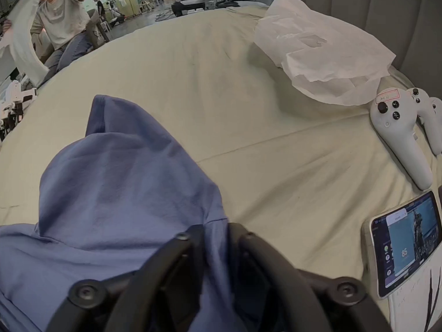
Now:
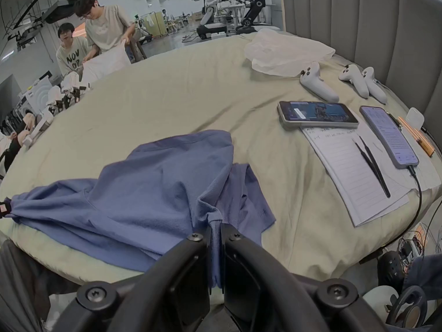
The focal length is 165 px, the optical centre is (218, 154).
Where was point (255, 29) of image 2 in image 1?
[239, 5]
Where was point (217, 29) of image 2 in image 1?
[195, 6]
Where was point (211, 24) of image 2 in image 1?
[188, 1]
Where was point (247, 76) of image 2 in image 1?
[268, 96]
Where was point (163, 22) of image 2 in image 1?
[137, 1]
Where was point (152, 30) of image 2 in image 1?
[124, 10]
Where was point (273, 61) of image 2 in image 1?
[328, 69]
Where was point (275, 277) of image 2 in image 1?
on the gripper
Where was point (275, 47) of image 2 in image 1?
[325, 35]
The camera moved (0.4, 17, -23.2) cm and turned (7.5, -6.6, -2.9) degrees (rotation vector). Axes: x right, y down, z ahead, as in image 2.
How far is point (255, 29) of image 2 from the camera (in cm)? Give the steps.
Same point in image 1: (239, 5)
Lens distortion: too large to triangulate
Depth by eye ≈ 191.9 cm
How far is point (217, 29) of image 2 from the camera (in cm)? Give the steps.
Same point in image 1: (195, 6)
Lens distortion: too large to triangulate
Depth by eye ≈ 302.8 cm
